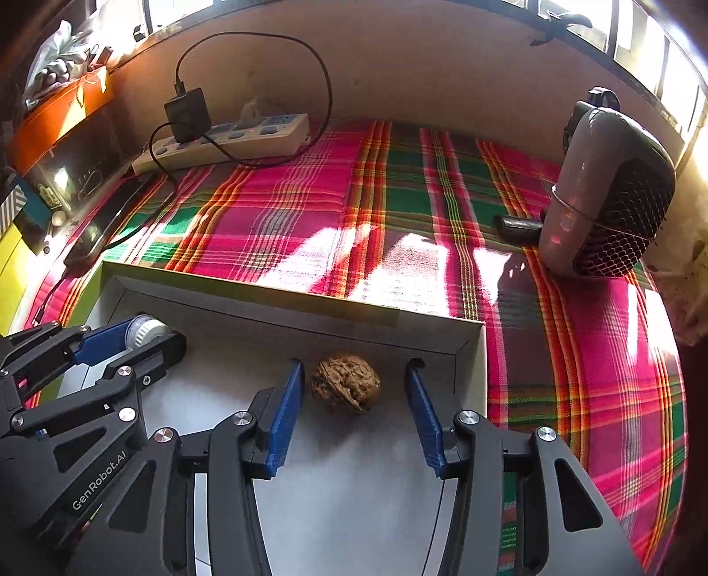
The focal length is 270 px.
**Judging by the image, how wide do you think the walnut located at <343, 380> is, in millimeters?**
29 millimeters.

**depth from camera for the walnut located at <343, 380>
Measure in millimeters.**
105 millimeters.

